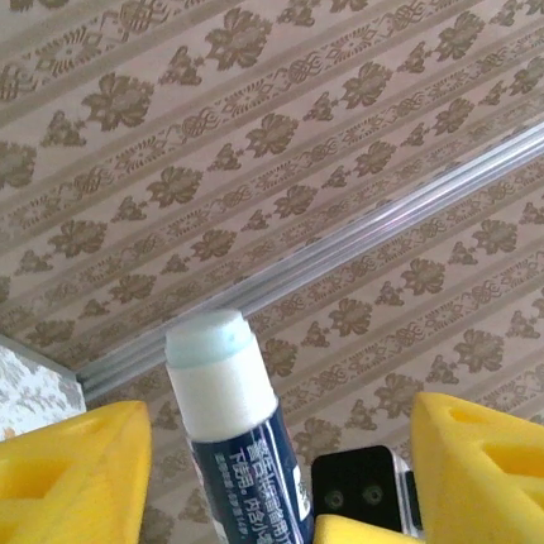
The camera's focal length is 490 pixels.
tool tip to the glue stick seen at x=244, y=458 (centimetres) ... 3.2
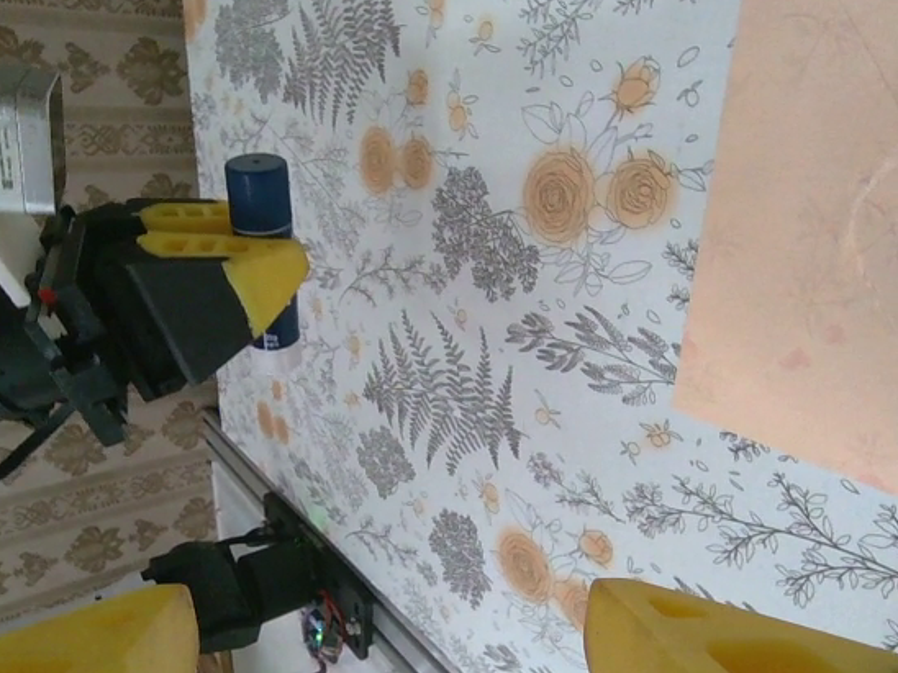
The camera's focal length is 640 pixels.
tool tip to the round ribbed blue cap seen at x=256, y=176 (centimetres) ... 19.4
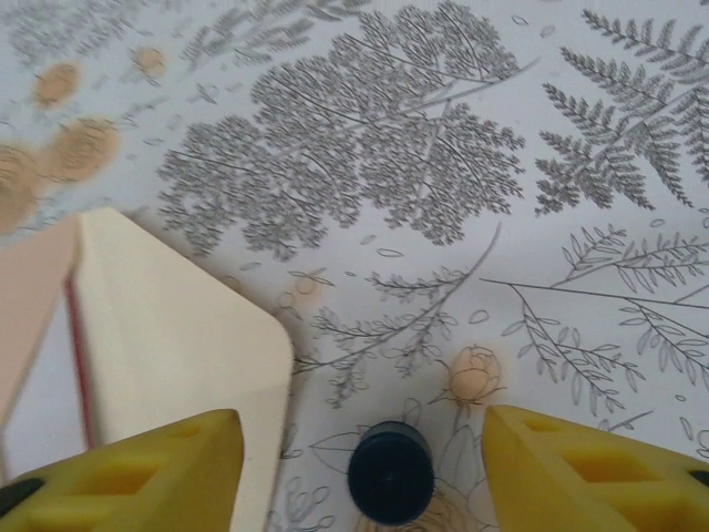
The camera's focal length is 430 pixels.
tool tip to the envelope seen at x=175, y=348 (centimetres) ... 9.5
